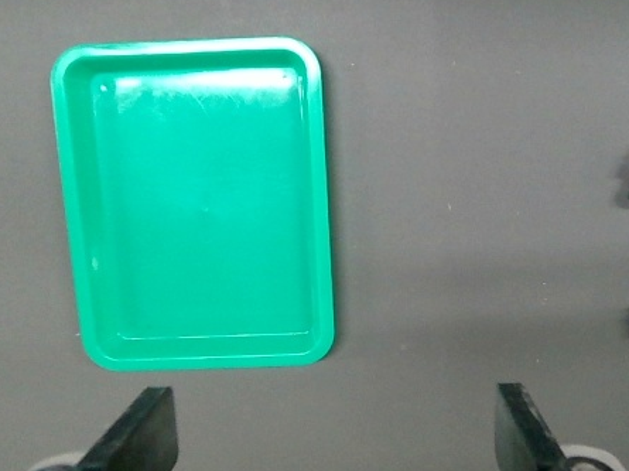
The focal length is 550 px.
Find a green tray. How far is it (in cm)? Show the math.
Location: (190, 140)
Edges: (184, 42), (200, 367)
Size in pixels = √((200 − 184)² + (367 − 42)²) = 325 px
Real size ≈ 32.9 cm
Distance = focal length × real size / size in pixels = 550 × 32.9 / 325 = 55.7 cm
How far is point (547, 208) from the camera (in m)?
0.574
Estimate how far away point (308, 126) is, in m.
0.538
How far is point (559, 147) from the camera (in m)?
0.565
